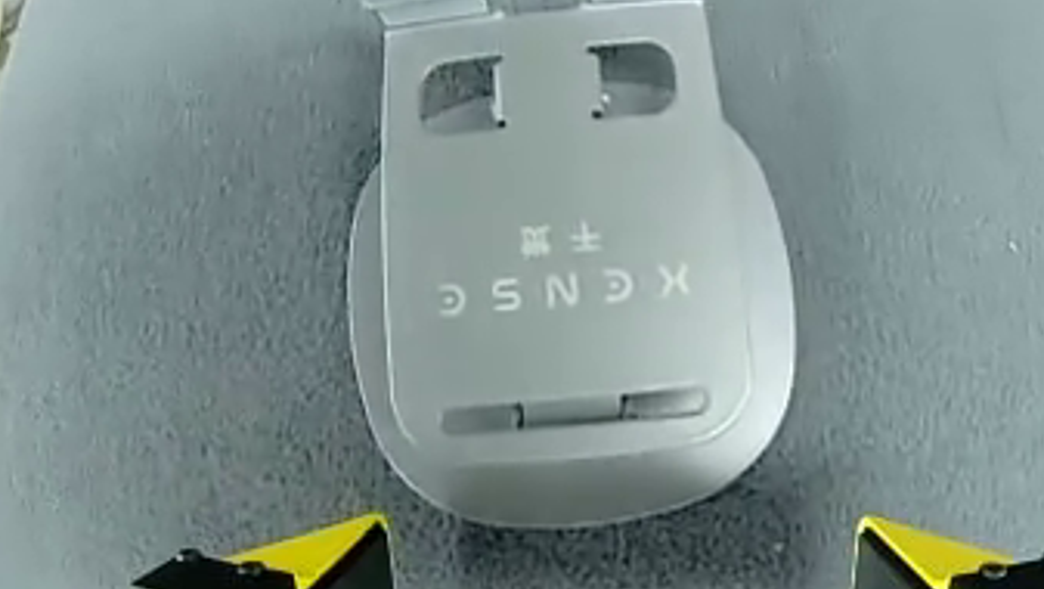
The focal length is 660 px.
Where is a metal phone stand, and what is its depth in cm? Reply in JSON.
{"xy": [556, 299], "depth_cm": 10.3}
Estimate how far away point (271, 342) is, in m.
0.12
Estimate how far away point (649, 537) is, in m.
0.12
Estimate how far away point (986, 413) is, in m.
0.12
